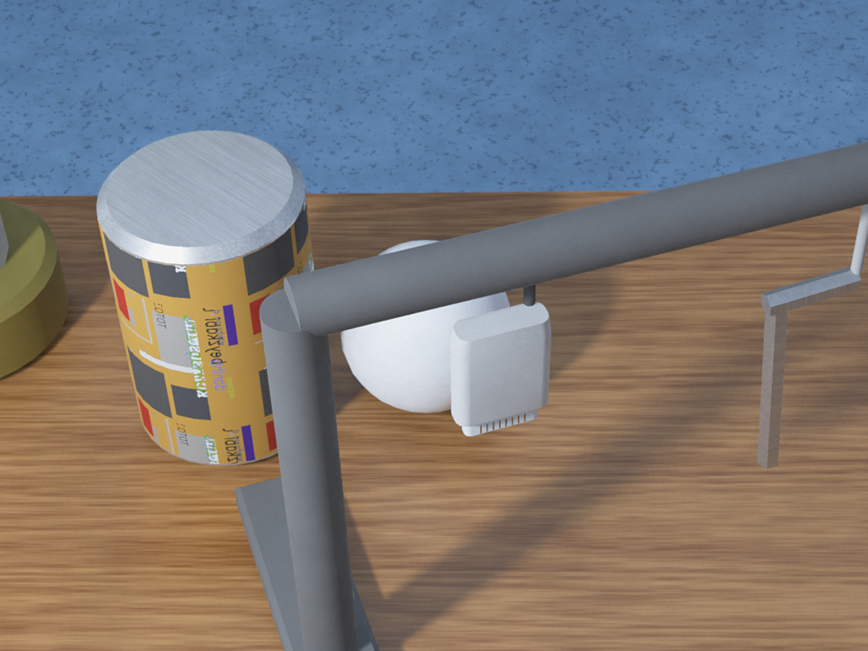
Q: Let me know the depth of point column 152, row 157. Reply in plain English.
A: The depth of point column 152, row 157 is 608 millimetres.
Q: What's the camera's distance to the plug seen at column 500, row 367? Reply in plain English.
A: Looking through the camera, the plug seen at column 500, row 367 is about 492 millimetres away.
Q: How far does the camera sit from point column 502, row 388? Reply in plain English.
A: The estimated depth of point column 502, row 388 from the camera is 499 millimetres.
